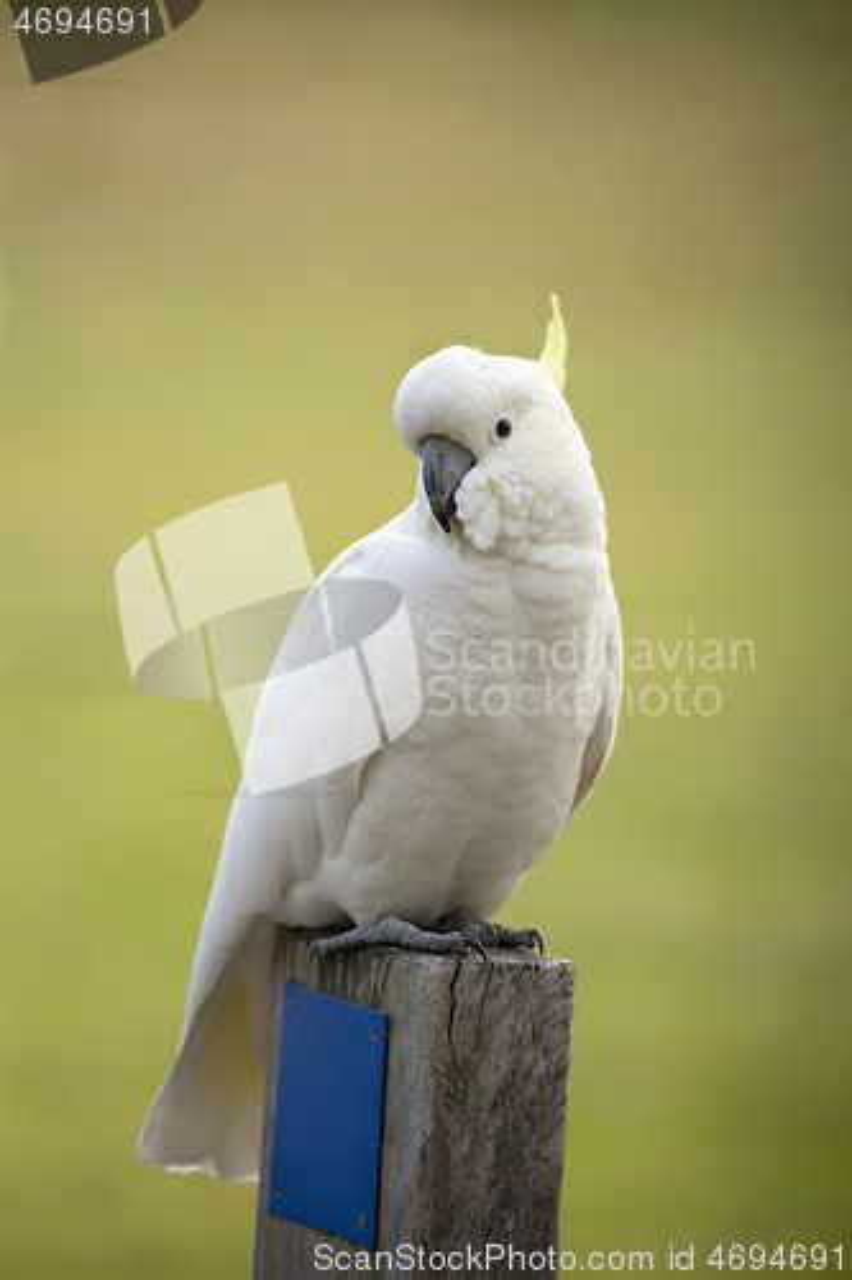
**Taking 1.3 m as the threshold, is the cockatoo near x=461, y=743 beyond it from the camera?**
No.

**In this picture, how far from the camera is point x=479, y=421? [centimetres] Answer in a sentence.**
Point x=479, y=421 sits 79.1 cm from the camera.

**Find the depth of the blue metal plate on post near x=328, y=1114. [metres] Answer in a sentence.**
The blue metal plate on post near x=328, y=1114 has a depth from the camera of 0.805 m.

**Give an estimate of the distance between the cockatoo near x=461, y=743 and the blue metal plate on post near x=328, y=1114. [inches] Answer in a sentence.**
As the crow flies, the cockatoo near x=461, y=743 to the blue metal plate on post near x=328, y=1114 is 7.3 in.

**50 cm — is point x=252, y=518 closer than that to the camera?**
No.

